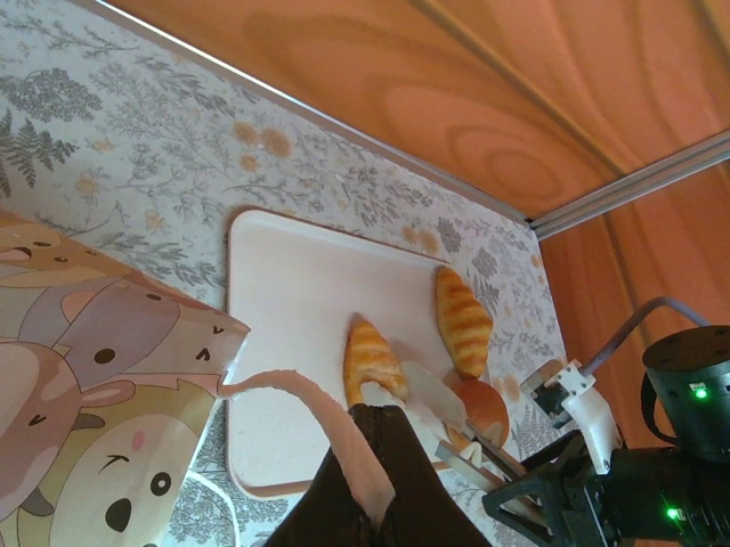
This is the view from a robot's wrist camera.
- To drag a selection box from the center of the brown round bun at pixel (485,405) to the center of the croissant at pixel (464,321) in top-origin pixel coordinates, would the y displacement be negative or positive?
- negative
- If you crop this photo from the top edge downward, is the croissant at pixel (464,321) the last of the two to be cut away, compared with the brown round bun at pixel (485,405)?
- no
